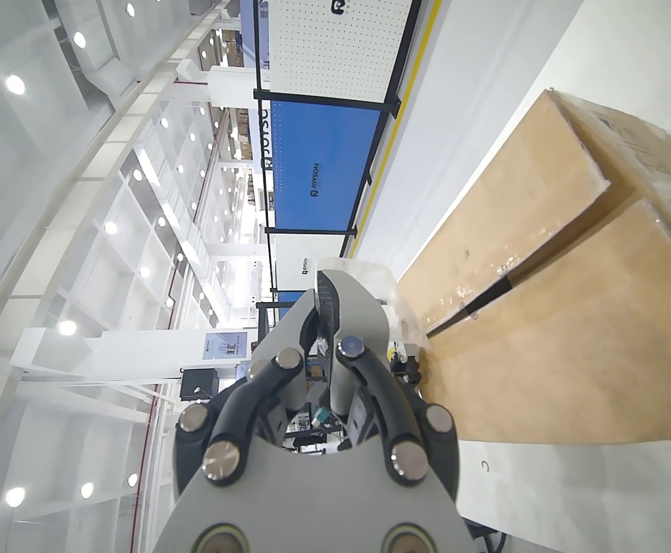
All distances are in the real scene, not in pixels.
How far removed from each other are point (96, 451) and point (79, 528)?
93.7cm

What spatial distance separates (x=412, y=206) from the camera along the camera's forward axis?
1910mm

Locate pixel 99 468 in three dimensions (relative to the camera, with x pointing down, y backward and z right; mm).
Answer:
(2691, -3424, -3312)

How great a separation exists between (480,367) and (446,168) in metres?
1.571

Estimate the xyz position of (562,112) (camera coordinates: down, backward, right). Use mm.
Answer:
(-120, -161, 165)

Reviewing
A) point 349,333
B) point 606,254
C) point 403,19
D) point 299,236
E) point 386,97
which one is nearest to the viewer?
point 349,333

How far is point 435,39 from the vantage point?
149.2 cm

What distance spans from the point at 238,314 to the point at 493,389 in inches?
242.13

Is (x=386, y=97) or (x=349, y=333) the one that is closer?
(x=349, y=333)

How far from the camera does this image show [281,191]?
2.659 m

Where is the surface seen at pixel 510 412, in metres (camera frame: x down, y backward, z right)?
(0.117, -0.219, 0.161)

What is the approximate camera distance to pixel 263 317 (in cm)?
93.7

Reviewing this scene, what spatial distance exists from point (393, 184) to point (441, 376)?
7.080ft

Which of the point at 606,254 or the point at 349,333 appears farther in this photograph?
the point at 606,254

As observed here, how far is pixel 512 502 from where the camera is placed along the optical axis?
0.394m

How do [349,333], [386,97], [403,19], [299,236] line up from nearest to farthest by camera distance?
[349,333], [403,19], [386,97], [299,236]

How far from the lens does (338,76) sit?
6.104 feet

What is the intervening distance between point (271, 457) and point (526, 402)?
0.771 ft

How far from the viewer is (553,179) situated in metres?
0.164

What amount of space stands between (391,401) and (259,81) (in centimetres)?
241.6

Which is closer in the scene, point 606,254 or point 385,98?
point 606,254

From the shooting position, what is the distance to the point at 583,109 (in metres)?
0.169

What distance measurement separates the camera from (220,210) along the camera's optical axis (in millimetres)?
6231
